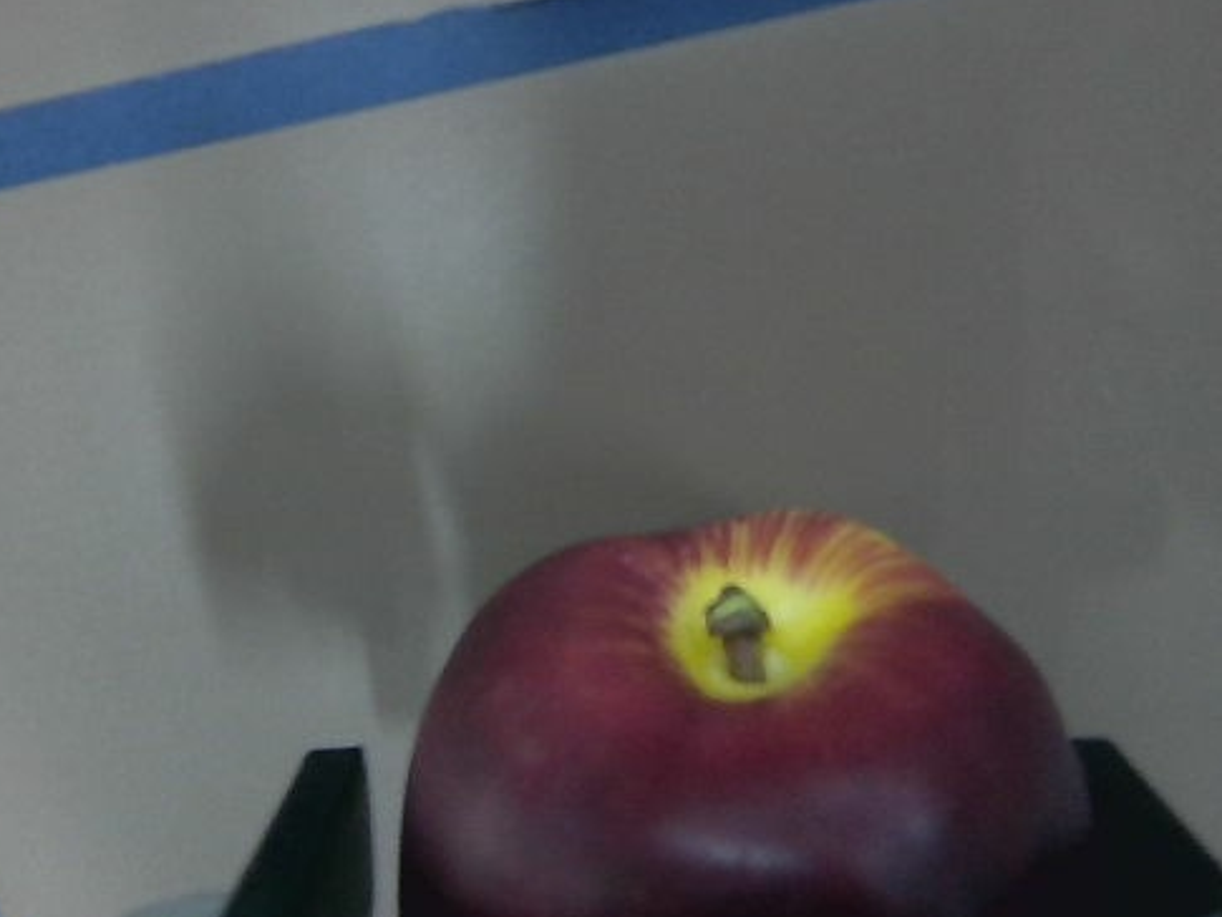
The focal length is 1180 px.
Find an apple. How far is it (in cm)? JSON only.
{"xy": [744, 769], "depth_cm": 12.4}
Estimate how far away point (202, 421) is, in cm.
16.9
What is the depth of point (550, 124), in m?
0.155
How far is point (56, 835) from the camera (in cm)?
19.1
